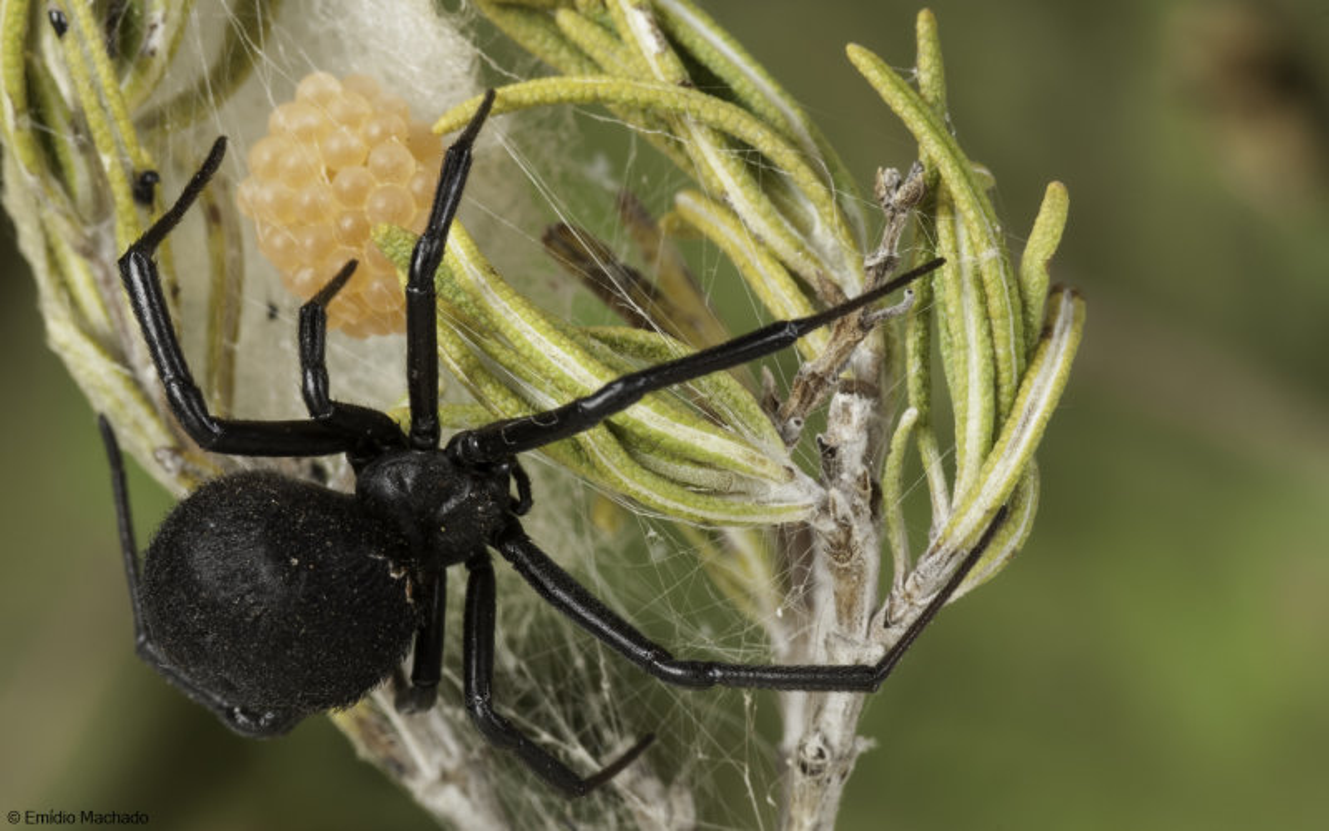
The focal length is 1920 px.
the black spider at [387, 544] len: 1 inch
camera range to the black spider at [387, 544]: 3 inches
